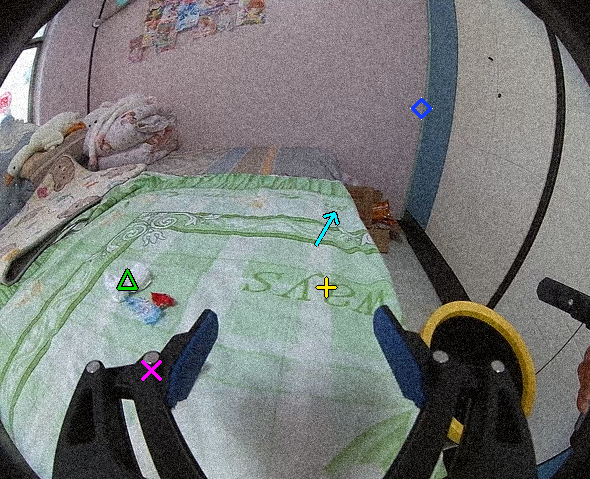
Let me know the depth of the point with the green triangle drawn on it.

29 centimeters.

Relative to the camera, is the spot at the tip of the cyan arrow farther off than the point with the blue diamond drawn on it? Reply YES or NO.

NO.

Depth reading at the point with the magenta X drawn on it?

6 centimeters.

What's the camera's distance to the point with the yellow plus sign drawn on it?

35 centimeters.

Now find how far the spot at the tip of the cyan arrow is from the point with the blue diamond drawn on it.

137 centimeters.

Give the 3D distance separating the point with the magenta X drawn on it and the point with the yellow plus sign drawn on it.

30 centimeters.

